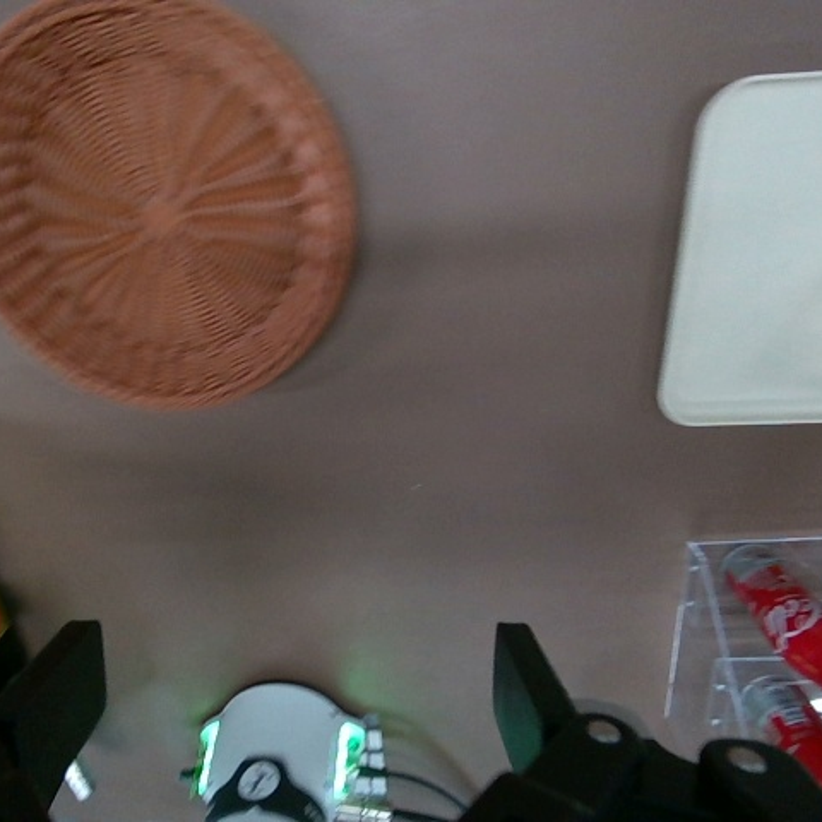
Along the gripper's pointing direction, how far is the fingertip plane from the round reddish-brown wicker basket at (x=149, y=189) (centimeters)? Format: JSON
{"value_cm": 37.8}

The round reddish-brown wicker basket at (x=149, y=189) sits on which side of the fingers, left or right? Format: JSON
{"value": "left"}

